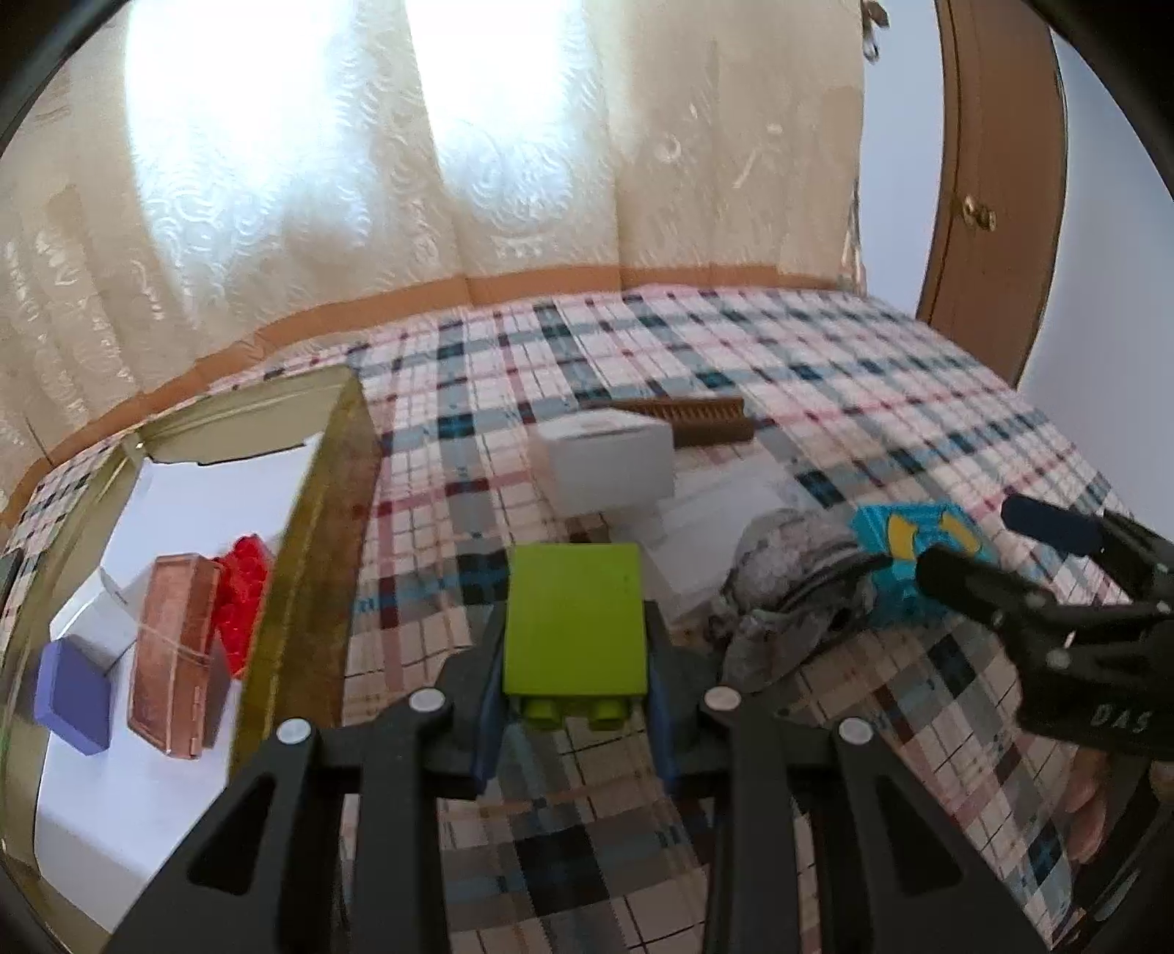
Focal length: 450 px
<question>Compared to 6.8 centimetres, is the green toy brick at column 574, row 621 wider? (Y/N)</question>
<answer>N</answer>
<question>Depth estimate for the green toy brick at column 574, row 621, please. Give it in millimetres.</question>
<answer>Close to 97 millimetres.</answer>
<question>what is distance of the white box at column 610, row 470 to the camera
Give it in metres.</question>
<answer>The depth is 0.140 metres.</answer>
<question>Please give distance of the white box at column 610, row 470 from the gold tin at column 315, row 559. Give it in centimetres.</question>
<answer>roughly 10.4 centimetres</answer>
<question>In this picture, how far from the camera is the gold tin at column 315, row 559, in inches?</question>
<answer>The depth is 5.2 inches.</answer>
